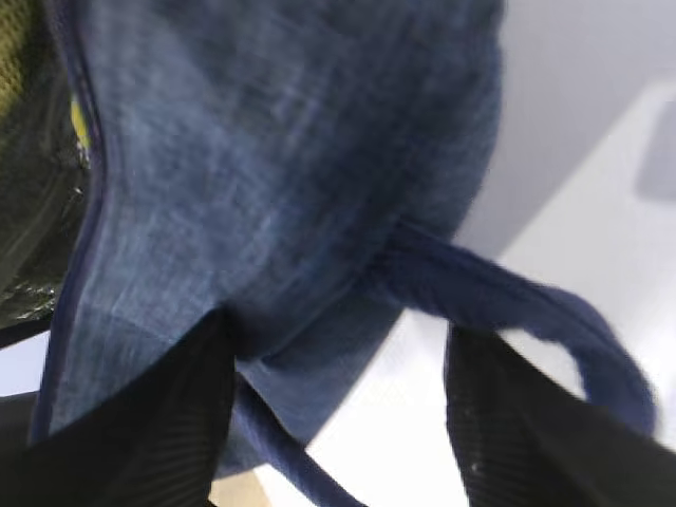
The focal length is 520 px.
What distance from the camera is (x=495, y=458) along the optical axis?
8.4cm

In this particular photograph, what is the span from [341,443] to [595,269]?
0.557 ft

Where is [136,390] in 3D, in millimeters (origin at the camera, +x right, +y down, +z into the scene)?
(-33, 25, 84)

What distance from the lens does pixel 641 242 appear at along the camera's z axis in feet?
0.56

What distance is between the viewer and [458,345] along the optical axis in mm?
102

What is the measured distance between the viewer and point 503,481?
0.08 metres

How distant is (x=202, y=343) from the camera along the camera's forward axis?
3.85 inches

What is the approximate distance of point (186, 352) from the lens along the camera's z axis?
0.311 feet

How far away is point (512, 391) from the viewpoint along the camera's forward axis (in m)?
0.08

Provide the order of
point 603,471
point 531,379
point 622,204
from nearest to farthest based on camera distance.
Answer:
point 603,471 < point 531,379 < point 622,204

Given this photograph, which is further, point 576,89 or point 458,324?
point 576,89

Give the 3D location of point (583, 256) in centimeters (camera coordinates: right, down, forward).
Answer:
(8.6, 0.8, 18.5)

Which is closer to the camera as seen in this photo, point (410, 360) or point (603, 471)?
point (603, 471)

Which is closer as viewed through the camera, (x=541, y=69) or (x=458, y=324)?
(x=458, y=324)

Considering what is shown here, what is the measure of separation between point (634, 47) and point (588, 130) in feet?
0.10

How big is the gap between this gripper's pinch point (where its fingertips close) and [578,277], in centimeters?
10.8

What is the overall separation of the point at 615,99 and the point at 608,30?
2.5 cm

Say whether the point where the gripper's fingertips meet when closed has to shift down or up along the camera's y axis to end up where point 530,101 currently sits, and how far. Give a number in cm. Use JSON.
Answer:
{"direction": "up", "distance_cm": 7.7}

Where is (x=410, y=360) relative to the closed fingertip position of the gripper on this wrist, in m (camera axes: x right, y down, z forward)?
(0.035, 0.035, 0.126)

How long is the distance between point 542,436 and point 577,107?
0.502 feet

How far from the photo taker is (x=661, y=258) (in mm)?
167

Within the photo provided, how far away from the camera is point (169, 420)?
78 millimetres

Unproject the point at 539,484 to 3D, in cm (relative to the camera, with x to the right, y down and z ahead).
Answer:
(2.5, 3.2, 6.7)

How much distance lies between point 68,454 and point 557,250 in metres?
0.17

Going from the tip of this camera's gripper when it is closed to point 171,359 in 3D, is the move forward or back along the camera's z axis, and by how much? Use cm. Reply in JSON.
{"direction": "back", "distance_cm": 2.8}

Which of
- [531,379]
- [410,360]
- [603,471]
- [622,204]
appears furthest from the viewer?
[410,360]

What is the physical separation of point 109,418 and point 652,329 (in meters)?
0.16
